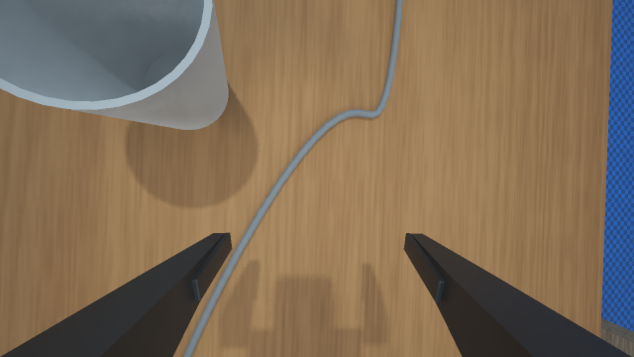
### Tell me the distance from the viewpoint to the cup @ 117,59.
150 mm

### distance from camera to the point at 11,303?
165 mm

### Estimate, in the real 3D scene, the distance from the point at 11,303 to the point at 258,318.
174 mm

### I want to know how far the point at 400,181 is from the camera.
220 mm

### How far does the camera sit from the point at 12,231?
165 mm

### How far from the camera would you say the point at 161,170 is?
182 mm

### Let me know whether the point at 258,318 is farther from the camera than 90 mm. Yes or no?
Yes

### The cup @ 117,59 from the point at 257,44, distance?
98 mm

